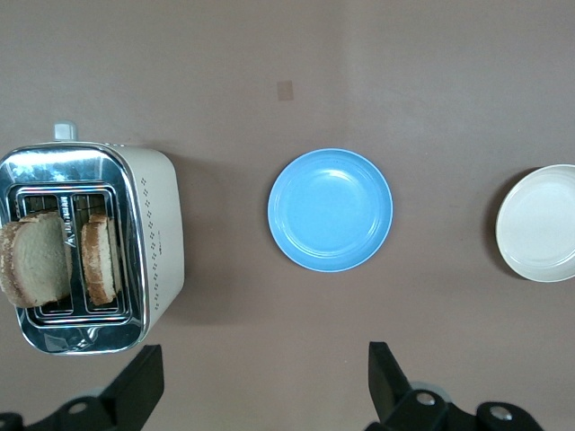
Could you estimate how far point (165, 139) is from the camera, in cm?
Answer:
55
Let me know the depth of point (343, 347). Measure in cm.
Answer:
62
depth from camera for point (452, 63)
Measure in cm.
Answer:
54
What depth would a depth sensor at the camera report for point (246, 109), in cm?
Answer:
55
